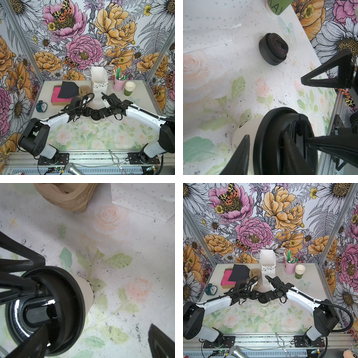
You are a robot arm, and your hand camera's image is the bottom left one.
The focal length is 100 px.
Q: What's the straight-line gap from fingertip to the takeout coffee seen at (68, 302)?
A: Approximately 3.6 cm.
